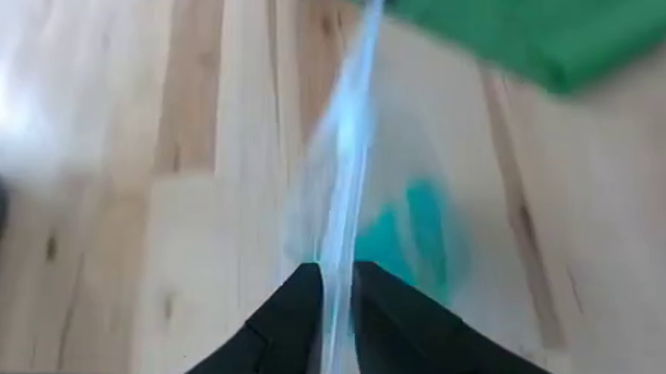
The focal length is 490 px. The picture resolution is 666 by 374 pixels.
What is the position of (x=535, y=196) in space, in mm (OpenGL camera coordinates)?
(103, -5, -261)

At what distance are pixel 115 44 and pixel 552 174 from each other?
33.8cm

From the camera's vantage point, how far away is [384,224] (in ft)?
0.88

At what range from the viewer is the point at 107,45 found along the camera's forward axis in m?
0.39

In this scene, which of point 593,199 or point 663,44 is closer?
point 593,199

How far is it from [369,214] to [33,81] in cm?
31.4

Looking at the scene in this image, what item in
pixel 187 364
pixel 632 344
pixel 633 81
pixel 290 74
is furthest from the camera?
pixel 290 74

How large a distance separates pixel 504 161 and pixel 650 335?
0.341 feet

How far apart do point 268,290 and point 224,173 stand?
85 mm

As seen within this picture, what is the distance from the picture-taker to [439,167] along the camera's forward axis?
27.9 centimetres

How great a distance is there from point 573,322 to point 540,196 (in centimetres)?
6.5

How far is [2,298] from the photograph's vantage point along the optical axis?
293 mm

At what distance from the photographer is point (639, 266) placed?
236 mm

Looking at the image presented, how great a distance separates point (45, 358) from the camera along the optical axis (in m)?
0.27

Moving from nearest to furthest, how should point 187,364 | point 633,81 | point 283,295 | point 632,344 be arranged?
point 283,295 → point 632,344 → point 187,364 → point 633,81

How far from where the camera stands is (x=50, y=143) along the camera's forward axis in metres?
0.35

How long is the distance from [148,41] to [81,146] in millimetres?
103

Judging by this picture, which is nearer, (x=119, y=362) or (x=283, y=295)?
(x=283, y=295)

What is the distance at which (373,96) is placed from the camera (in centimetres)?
31.1

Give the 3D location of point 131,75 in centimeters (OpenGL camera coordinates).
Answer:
(-15.7, 8.7, -36.7)

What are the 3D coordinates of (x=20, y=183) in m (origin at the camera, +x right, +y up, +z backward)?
(-0.230, 0.002, -0.337)

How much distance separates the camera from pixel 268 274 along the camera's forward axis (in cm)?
26.7

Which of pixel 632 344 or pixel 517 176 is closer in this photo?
pixel 632 344
